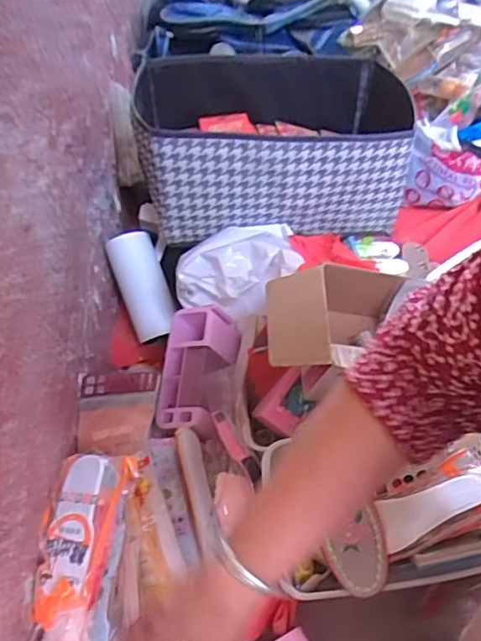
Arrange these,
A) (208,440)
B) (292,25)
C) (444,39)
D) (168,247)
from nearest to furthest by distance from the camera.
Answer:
1. (208,440)
2. (168,247)
3. (444,39)
4. (292,25)

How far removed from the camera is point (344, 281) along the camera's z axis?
0.724 meters

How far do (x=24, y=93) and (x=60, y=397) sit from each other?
394 millimetres

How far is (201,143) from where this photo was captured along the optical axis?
84.7 centimetres

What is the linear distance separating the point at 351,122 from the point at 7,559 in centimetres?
101.6

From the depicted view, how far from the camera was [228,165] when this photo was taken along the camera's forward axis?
0.865m

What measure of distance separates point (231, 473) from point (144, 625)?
1.075 feet

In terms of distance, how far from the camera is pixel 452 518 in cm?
54.5

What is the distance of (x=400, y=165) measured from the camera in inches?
35.09

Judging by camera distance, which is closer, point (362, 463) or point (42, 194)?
point (362, 463)

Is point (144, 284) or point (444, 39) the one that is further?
point (444, 39)

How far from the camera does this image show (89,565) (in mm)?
529

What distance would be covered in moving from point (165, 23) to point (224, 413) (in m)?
1.316

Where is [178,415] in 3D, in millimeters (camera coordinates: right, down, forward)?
(-80, 132, 726)

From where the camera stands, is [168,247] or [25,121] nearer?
[25,121]

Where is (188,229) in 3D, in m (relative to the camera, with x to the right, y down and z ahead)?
(-0.080, -0.143, 0.940)

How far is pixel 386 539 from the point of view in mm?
556

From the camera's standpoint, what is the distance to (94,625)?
0.506 metres

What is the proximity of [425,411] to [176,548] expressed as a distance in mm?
363

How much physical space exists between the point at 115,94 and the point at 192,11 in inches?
24.28

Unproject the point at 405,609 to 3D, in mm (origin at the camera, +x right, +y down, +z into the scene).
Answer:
(195, 344, 583)

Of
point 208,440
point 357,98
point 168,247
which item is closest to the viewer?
point 208,440

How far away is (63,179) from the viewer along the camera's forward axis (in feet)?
2.857
